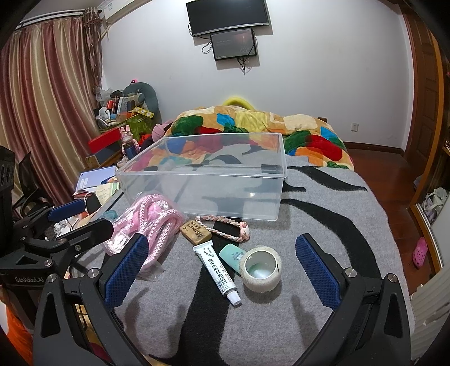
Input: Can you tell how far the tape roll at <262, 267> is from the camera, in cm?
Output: 14.7 cm.
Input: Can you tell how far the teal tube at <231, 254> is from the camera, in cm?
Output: 17.6 cm.
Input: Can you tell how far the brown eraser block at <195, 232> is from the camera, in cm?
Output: 21.4 cm.
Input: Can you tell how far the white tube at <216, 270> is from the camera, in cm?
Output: 16.1 cm.
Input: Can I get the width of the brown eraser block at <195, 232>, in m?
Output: 0.025 m.
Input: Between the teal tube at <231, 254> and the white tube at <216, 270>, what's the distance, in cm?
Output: 2.4 cm.
